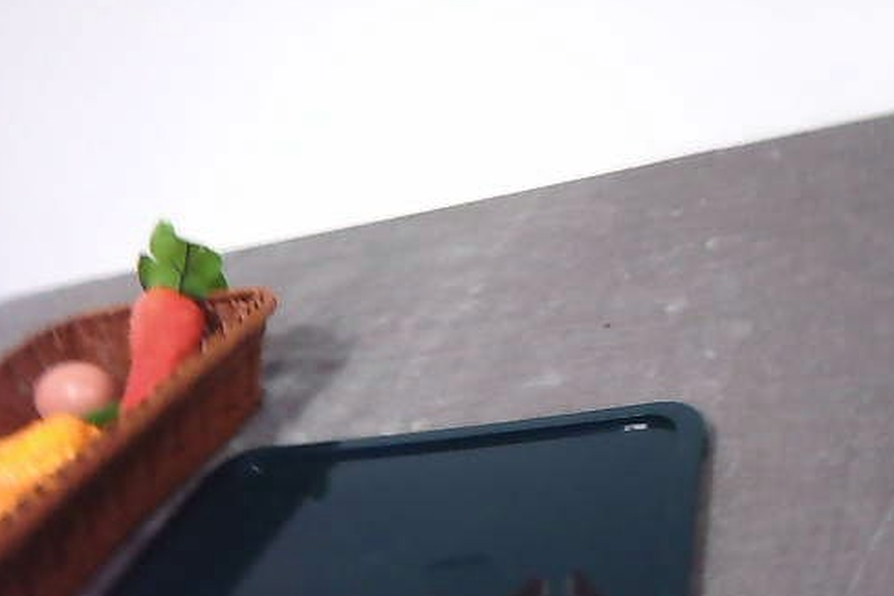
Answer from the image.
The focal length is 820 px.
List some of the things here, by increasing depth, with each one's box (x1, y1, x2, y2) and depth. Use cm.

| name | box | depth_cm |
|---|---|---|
| orange carrot | [121, 222, 227, 411] | 47.3 |
| brown egg | [33, 361, 117, 416] | 50.4 |

